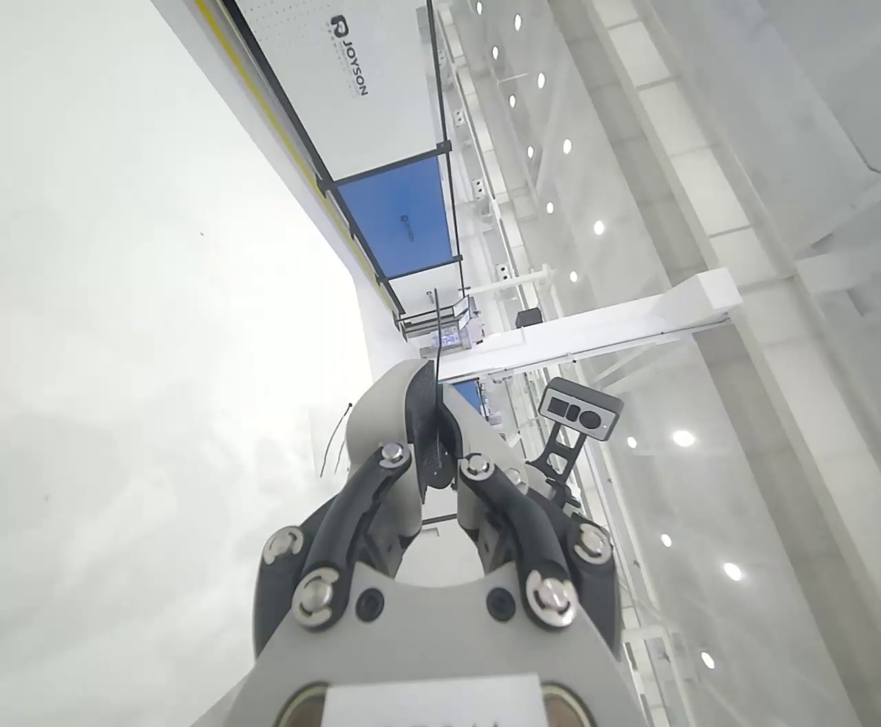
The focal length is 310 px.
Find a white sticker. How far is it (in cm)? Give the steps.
Pixel: (482, 700)
Endpoints: (325, 700), (542, 700)
Apparent size = 542 - 325 = 217 px
Actual size ≈ 3.3 cm
Depth = focal length · actual size / apparent size = 310 · 3.3 / 217 = 4.7 cm
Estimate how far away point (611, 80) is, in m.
3.33
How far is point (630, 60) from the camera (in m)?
2.98
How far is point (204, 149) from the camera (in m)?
0.31
